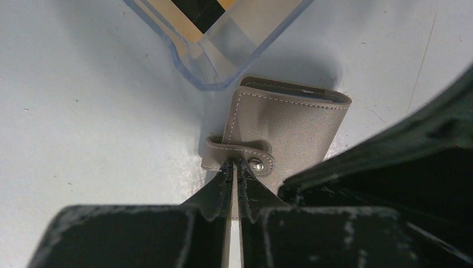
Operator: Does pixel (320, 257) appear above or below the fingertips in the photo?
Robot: below
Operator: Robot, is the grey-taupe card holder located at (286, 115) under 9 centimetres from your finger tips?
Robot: yes
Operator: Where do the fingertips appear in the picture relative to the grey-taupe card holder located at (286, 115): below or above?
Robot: below
